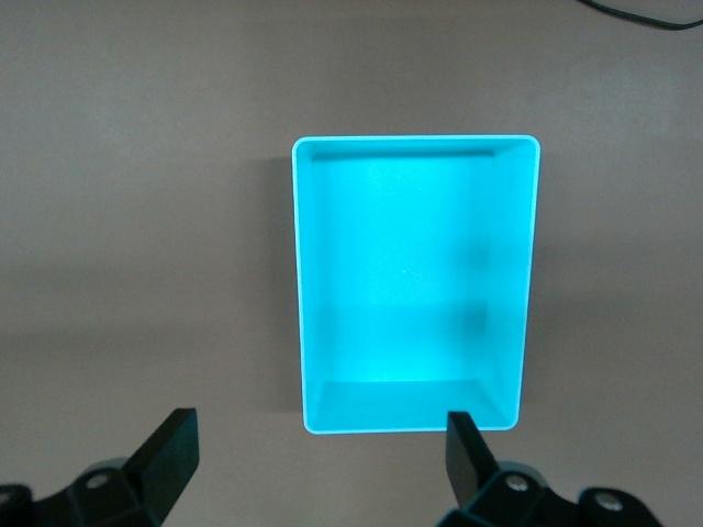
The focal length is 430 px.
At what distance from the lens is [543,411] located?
0.541 m

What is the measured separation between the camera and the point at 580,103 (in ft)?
1.520

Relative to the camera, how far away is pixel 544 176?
483mm

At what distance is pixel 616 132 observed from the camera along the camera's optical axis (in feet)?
1.537

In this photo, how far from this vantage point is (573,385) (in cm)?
53.3

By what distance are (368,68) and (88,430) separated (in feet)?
1.851

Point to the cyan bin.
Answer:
(416, 147)

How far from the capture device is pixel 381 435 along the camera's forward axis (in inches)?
21.45

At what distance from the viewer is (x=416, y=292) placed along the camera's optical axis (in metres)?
0.511

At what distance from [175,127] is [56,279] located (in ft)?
0.763

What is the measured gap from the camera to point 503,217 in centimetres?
45.0

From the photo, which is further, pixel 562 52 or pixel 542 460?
pixel 542 460

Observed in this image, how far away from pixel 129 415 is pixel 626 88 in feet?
2.314

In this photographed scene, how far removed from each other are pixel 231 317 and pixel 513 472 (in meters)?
0.446

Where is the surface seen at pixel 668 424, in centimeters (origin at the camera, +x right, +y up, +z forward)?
(40.5, -20.5, 54.2)

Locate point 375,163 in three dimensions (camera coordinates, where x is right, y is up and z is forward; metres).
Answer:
(0.023, 0.113, 0.471)
